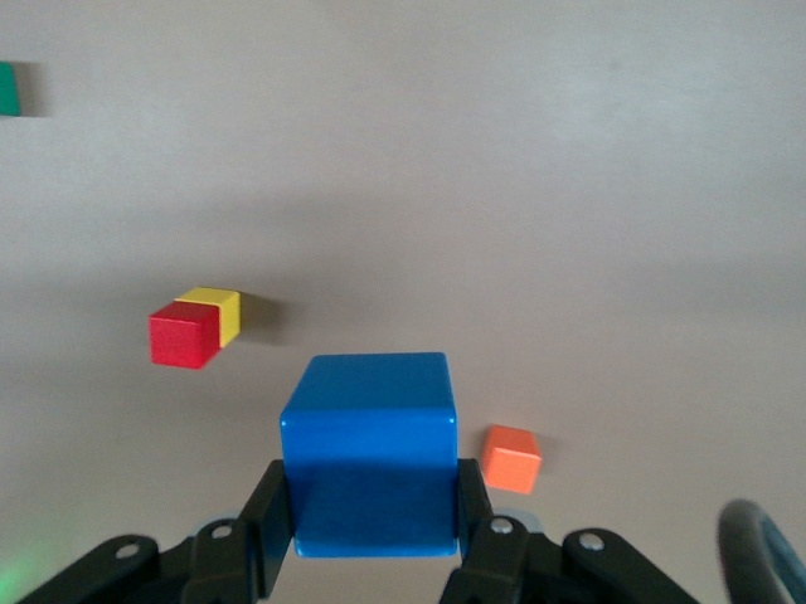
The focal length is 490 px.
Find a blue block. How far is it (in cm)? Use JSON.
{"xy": [368, 420], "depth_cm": 13.4}
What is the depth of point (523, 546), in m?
0.11
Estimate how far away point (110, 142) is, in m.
0.49
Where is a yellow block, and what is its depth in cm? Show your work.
Position in the image: (228, 301)
Edge pixels: (199, 287), (239, 330)
Size in the image = sqrt((239 - 199)**2 + (330 - 287)**2) = 59 px
Real size ~ 6.3 cm
Distance from the camera = focal length * real size / size in the image = 490 * 6.3 / 59 = 52.3 cm
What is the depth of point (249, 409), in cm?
57.9
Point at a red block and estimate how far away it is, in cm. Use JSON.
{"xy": [183, 330], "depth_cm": 44.1}
